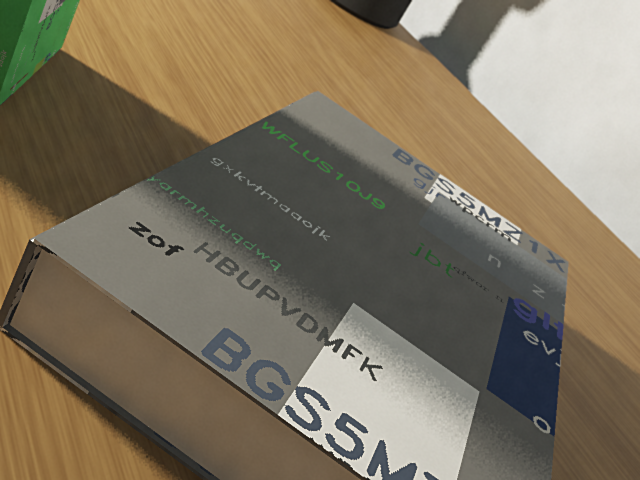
From where this photo was taken, how far away is the book at <305, 311> in centimeters? Round it. Digits only. 19
How far off is the surface at <270, 433> from whoever took this picture in centimeters? Round it. Digits only. 16
From where the camera is, is the surface at <220, 449> the more distant one compared to the surface at <525, 310>? No
For this image, determine the depth of the surface at <413, 377>. Answer in centimeters. Round it. Digits only. 19
Estimate how far from the lens the surface at <119, 375> is. Answer in centimeters. Round it. Digits only. 17
Need depth of the surface at <245, 295> from the camera. Answer in centimeters. Round it. Digits only. 18
In this picture, how far from the camera is the surface at <437, 459> in centimeters? Round it. Digits only. 17
From the book at <305, 311>, how far is the surface at <413, 377> in centimeters? Round it. Digits only. 3
